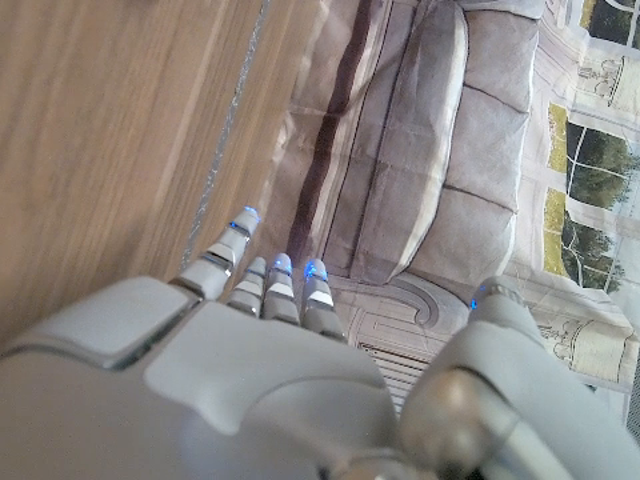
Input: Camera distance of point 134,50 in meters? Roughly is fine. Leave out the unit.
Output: 0.14
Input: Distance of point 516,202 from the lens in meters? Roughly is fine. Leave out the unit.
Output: 0.54
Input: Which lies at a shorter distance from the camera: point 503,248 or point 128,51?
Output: point 128,51
